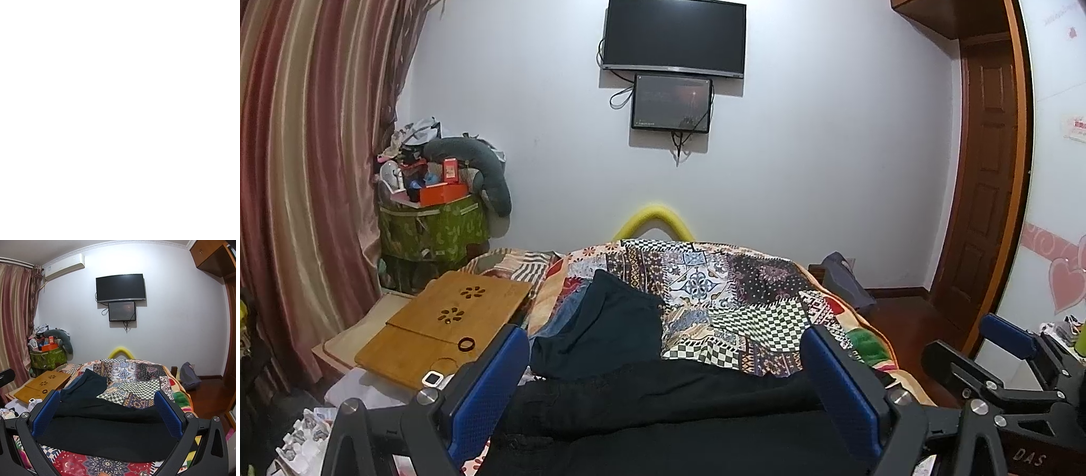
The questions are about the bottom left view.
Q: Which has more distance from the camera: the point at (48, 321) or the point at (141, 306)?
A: The point at (48, 321).
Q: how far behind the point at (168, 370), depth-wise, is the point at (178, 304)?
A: Approx. 1.7 ft.
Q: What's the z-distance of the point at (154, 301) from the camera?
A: Approx. 4.9 ft.
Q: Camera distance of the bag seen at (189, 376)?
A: Approx. 4.7 ft.
